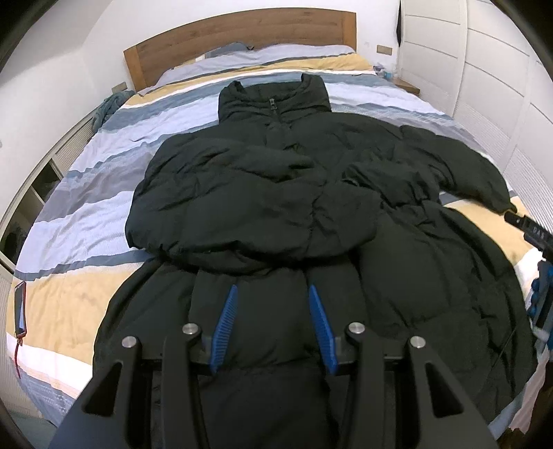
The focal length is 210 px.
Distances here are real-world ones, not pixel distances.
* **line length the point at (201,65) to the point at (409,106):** 1229mm.
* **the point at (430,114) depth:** 535mm.
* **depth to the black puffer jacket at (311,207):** 180mm.
